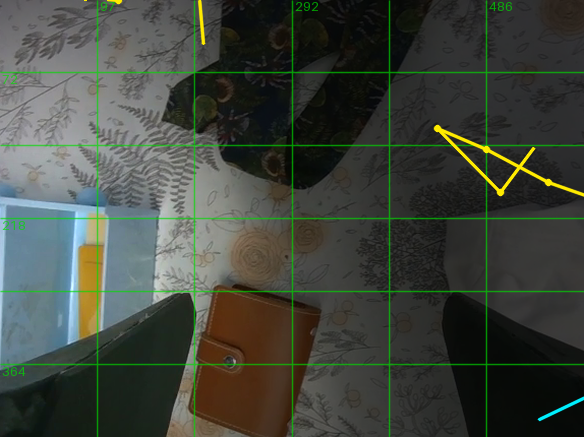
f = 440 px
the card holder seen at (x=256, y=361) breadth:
8.0 centimeters
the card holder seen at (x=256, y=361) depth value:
31.9 centimeters
